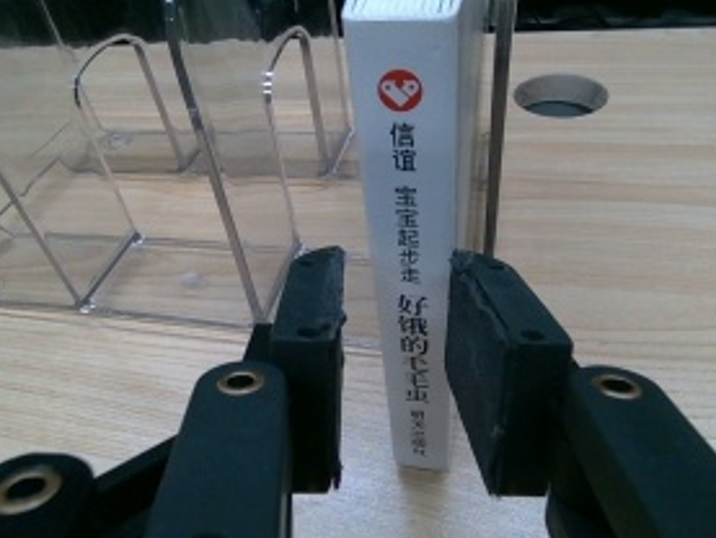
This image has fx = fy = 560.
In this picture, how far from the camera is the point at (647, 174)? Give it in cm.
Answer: 25.8 centimetres
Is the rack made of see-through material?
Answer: Yes, it is see-through.
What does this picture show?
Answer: A black two-jawed gripper is positioned around the spine of an upright white book with Chinese text, next to a clear plastic rack on a light wooden surface.
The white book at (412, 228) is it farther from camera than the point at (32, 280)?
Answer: no
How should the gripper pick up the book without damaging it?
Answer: Squeeze both covers gently and lift straight up.
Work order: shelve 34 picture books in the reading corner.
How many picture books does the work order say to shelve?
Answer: The work order says to shelve 34 picture books.
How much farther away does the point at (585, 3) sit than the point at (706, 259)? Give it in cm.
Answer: 163.8 centimetres
